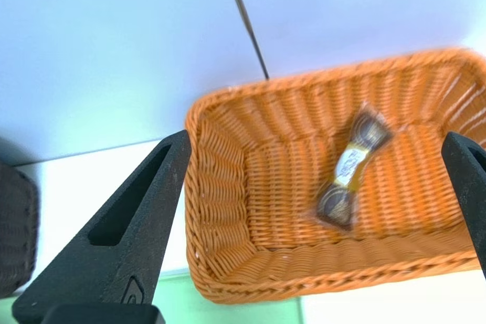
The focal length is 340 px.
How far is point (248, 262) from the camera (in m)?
0.33
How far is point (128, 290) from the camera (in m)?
0.07
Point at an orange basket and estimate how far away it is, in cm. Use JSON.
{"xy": [270, 126], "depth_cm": 37.5}
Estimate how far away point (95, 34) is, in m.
0.26
